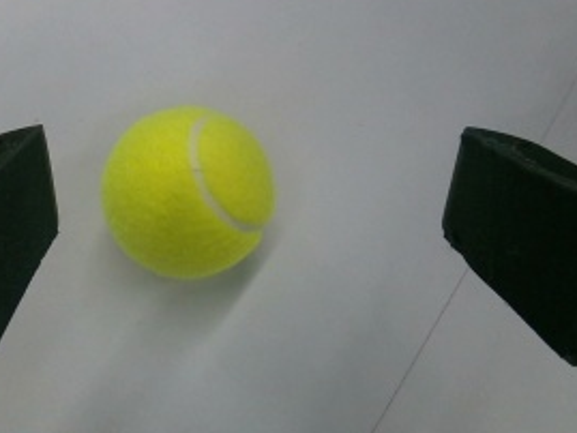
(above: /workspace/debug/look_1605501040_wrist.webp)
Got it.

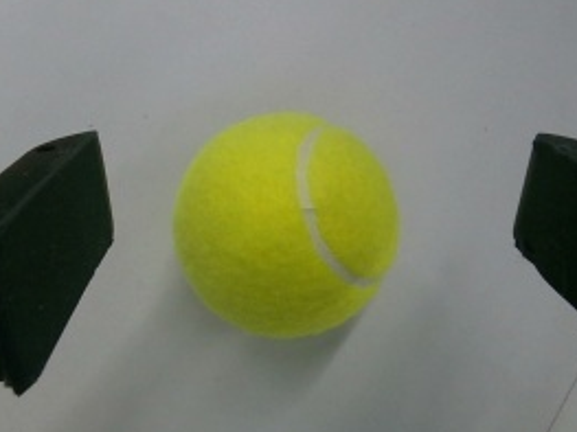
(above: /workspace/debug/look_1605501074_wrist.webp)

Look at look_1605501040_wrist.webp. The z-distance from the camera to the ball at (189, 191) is 15.1 centimetres.
